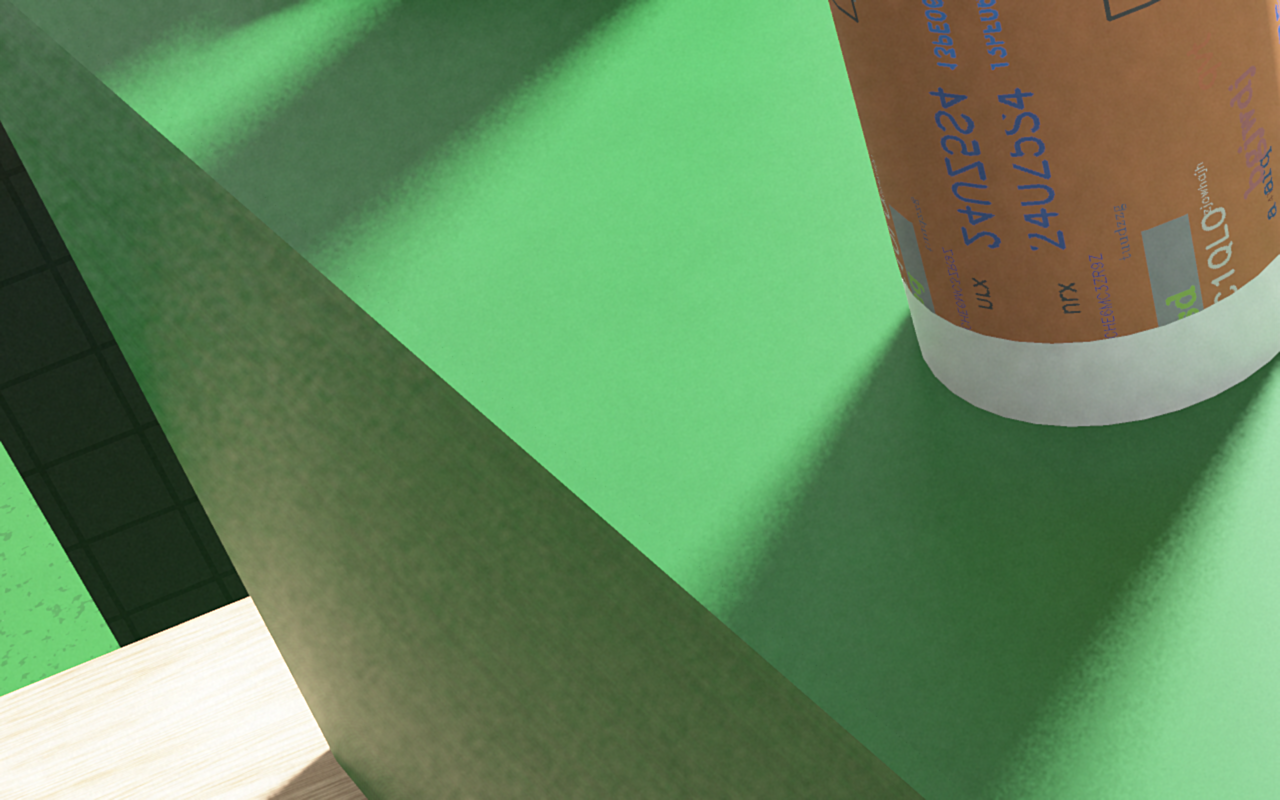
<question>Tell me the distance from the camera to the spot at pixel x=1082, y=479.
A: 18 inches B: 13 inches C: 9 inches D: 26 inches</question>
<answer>B</answer>
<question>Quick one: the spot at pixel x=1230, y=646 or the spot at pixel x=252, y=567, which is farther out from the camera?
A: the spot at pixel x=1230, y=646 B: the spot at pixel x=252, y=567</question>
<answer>B</answer>
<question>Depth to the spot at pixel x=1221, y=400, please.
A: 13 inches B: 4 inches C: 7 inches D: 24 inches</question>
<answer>A</answer>
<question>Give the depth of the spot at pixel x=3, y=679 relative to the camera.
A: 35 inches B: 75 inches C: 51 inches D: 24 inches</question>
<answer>B</answer>
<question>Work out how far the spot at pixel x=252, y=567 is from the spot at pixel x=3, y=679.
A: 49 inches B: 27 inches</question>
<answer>A</answer>
